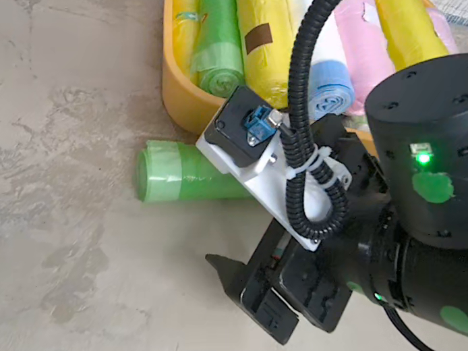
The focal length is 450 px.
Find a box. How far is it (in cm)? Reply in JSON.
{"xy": [180, 88], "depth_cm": 38.2}
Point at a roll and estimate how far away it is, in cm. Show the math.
Pixel: (184, 179)
Opposite edges: (191, 145), (193, 199)
Size in the image = √((193 − 191)² + (199 − 145)²) = 54 px
Real size ≈ 4.2 cm
Distance from the camera = focal length × real size ÷ size in the image = 450 × 4.2 ÷ 54 = 35.0 cm
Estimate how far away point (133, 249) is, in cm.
35.4
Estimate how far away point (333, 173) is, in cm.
24.6
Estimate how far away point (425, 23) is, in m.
0.423
